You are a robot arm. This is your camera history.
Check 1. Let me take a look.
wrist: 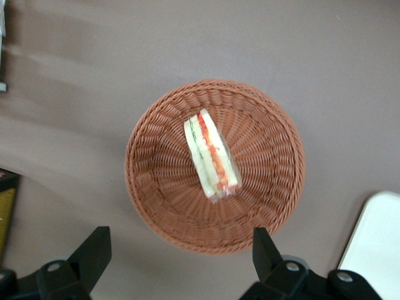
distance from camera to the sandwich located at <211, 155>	34.6 centimetres
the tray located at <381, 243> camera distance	46.1 centimetres
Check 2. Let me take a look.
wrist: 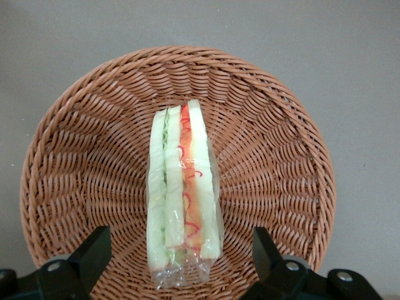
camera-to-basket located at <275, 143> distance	25.7 centimetres
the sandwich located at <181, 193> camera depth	17.0 centimetres
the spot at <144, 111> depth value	25.6 centimetres
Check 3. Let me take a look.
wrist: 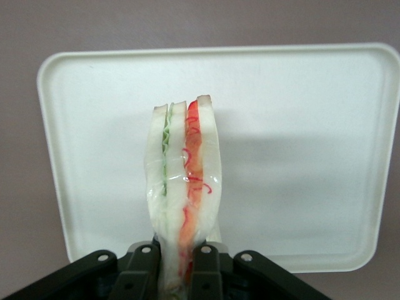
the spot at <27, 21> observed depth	24.8 centimetres
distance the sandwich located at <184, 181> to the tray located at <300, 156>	18.5 centimetres
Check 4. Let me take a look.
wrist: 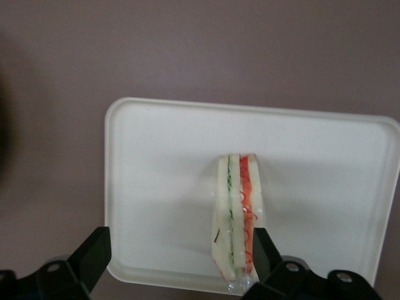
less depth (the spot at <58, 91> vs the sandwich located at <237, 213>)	The sandwich located at <237, 213>
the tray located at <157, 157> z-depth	33.0 centimetres
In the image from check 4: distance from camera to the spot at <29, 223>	36.2 centimetres
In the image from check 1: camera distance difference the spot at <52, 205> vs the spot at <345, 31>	6.7 centimetres
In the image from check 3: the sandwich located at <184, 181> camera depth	14.1 centimetres
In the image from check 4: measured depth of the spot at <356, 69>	29.5 centimetres
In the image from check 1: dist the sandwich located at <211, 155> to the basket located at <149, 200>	15.6 centimetres
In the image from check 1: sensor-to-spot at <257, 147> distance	42.6 centimetres
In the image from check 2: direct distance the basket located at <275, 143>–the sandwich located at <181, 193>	13.3 centimetres
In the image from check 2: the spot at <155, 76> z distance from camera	22.9 centimetres
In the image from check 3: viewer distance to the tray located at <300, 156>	27.8 centimetres
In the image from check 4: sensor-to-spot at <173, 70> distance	31.2 centimetres
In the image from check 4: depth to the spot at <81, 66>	31.9 centimetres
